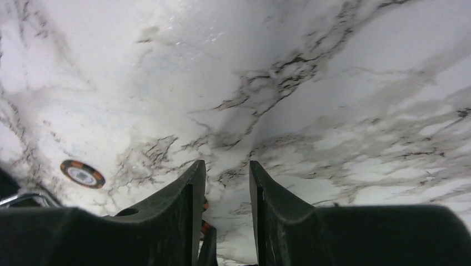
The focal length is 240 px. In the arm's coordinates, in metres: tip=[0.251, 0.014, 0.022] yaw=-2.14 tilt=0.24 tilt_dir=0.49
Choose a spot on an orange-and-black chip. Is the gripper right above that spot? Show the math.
Orange-and-black chip: at (79, 172)
Going straight down, the gripper lands at: (232, 150)
Offset right in the picture ≈ -0.141 m
Offset up in the picture ≈ -0.053 m
Picture right, in the arm's axes = (cos(yaw), sin(yaw)) = (cos(-2.14), sin(-2.14)) = (-0.539, -0.842)
Picture up, in the arm's axes = (-sin(yaw), cos(yaw)) = (0.842, -0.539)
Move = offset right × picture right + offset up × picture up = -0.141 × (-0.539, -0.842) + (-0.053) × (0.842, -0.539) = (0.031, 0.147) m
Target = tip + move = (0.251, 0.014) + (0.031, 0.147) = (0.282, 0.161) m
Length of the move = √(0.031² + 0.147²) = 0.150 m
Lined up (within 0.02 m)? 0.150 ≥ 0.02, so no
